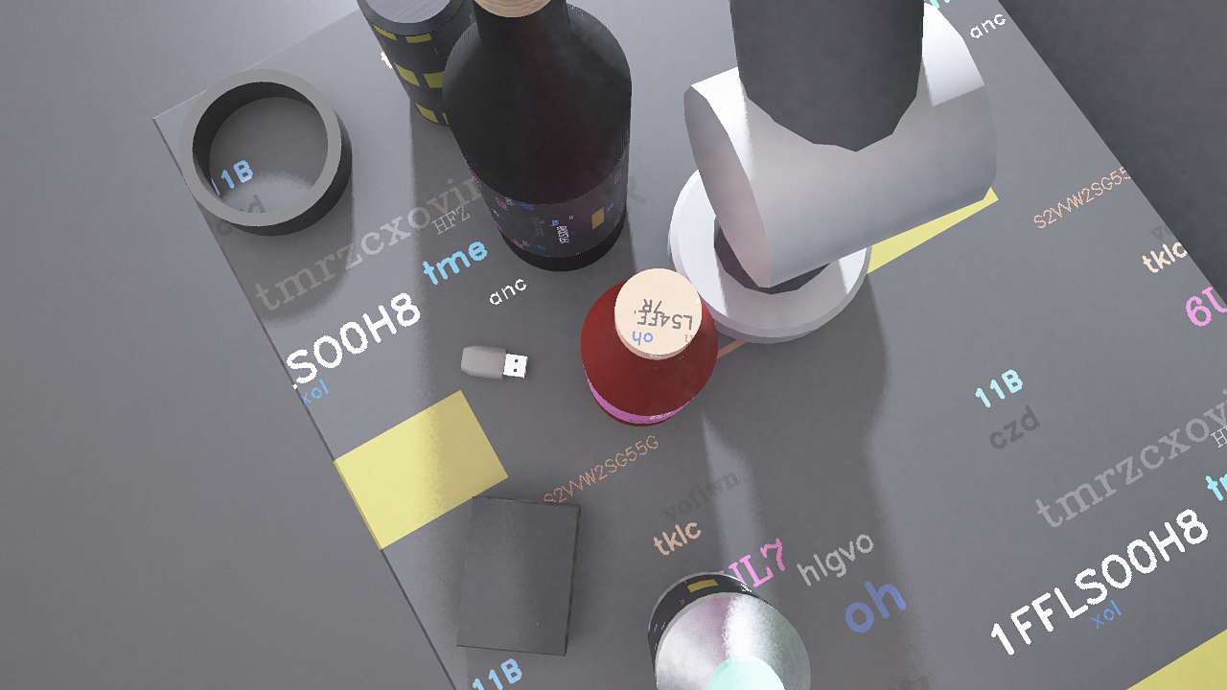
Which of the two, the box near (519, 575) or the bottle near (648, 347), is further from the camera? the box
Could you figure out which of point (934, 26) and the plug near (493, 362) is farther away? the plug near (493, 362)
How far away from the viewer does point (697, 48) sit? 60.7 centimeters
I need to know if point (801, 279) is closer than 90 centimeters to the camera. yes
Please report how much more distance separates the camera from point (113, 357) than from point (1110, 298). 76.9 centimeters
